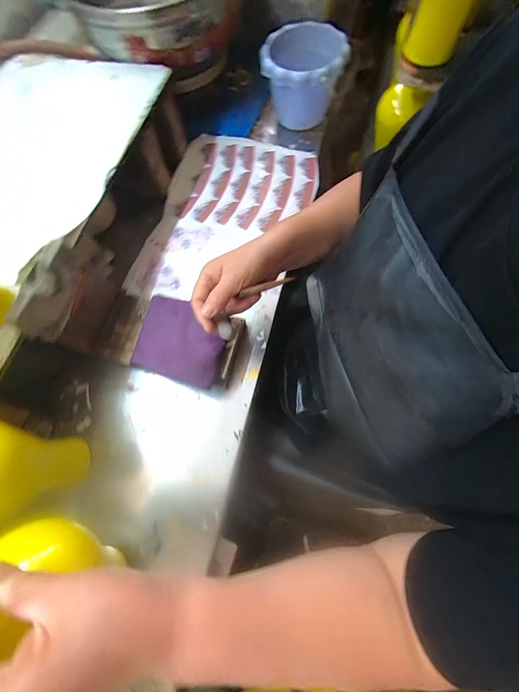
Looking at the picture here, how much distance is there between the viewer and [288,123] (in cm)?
60.4

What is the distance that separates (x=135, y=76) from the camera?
54.3 centimetres

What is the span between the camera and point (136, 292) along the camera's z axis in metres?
0.487

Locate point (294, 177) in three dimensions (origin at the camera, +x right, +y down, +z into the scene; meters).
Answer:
(0.072, -0.349, 0.568)

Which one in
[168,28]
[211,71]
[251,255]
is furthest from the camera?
[211,71]

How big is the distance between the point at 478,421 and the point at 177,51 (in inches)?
29.42

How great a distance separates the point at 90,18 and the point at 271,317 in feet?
1.985

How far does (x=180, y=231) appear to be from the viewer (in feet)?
1.743

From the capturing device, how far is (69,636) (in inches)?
6.21

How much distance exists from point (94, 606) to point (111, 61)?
788 mm

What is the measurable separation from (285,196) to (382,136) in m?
0.206

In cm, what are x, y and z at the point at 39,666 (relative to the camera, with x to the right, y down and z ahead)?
(-11.7, 17.1, 14.6)

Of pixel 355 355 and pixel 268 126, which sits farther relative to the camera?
pixel 268 126

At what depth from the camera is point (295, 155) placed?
1.925 ft

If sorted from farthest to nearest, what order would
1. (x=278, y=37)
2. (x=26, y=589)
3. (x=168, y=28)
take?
(x=278, y=37) > (x=168, y=28) > (x=26, y=589)

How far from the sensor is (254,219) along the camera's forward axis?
0.532 m

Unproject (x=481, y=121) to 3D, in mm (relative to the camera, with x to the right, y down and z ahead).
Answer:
(164, -166, 202)

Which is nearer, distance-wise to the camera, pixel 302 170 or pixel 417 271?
pixel 417 271

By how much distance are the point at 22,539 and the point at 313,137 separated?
804mm

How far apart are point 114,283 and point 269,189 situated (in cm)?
35.4

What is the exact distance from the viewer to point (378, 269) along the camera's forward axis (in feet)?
0.845

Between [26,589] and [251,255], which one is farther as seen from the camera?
[251,255]

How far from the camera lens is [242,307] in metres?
0.354
